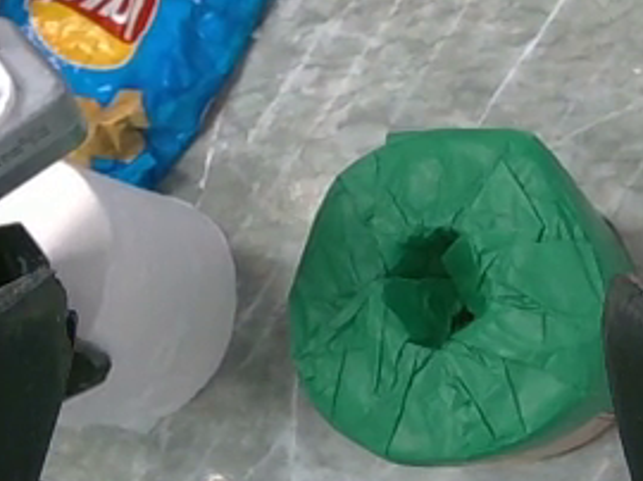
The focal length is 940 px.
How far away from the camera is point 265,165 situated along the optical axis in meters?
0.479

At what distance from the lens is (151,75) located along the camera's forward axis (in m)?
0.484

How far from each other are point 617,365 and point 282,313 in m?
0.324

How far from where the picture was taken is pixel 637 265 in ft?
1.257

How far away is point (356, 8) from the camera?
47.1 cm

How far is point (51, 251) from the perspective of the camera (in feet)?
1.295

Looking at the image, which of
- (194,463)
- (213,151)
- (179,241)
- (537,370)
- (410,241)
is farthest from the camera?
(213,151)

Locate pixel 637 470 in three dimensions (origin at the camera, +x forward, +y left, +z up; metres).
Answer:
(0.132, -0.045, -0.032)

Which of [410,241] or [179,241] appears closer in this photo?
[410,241]

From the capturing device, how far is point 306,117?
0.473 meters

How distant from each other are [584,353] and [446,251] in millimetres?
60

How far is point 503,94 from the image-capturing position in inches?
16.74

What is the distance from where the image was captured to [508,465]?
39.4cm

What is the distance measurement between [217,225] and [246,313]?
0.050m

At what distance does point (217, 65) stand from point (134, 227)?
0.392 feet

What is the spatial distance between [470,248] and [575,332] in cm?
4.2

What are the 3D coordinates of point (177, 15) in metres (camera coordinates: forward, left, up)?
(0.484, 0.075, 0.117)

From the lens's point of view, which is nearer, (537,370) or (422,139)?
(537,370)

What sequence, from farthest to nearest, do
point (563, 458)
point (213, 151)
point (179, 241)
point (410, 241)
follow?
point (213, 151), point (179, 241), point (563, 458), point (410, 241)

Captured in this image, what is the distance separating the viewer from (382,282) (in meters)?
0.313

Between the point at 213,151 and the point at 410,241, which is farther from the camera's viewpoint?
the point at 213,151

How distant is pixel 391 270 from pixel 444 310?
27mm

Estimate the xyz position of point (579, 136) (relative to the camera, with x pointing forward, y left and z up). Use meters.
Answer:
(0.405, -0.114, 0.046)
